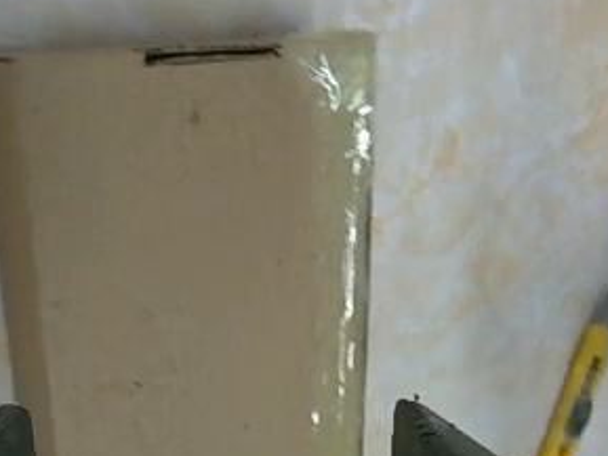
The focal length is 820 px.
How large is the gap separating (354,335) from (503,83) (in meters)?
0.157

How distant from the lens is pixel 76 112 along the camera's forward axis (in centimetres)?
22.9

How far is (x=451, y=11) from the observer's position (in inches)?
14.72

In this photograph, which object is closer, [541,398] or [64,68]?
[64,68]

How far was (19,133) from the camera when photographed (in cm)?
22.0

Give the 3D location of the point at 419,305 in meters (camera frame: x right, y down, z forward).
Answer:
(0.054, 0.038, 0.398)

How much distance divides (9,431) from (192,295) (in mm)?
142

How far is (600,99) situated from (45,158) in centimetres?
33.2

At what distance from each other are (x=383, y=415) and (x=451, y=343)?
53mm

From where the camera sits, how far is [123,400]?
256 mm

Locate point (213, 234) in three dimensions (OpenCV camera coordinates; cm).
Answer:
(-3.0, 0.2, 26.7)

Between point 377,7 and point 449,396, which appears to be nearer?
point 377,7

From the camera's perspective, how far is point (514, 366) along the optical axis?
0.460m

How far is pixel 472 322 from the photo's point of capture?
0.427 meters

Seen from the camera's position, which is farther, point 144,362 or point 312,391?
point 312,391

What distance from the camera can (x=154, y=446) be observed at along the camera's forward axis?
0.267 metres

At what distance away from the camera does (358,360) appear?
0.325 metres
